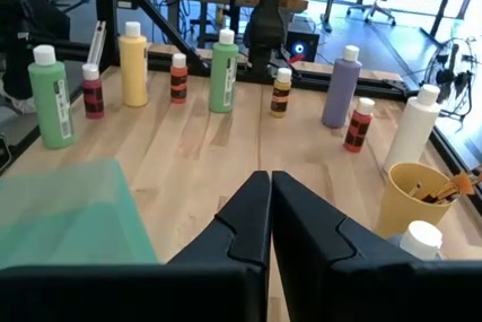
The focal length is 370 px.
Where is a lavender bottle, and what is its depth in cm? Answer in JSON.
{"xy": [347, 71], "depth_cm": 68.4}
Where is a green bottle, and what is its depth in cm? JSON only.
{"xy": [47, 74], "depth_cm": 53.3}
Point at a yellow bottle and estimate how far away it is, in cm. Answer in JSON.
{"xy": [133, 41], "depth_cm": 66.5}
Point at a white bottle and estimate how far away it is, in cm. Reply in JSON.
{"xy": [421, 112], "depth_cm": 55.7}
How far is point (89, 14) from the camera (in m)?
3.644
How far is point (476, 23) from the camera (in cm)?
451.4
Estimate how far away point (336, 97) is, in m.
0.717
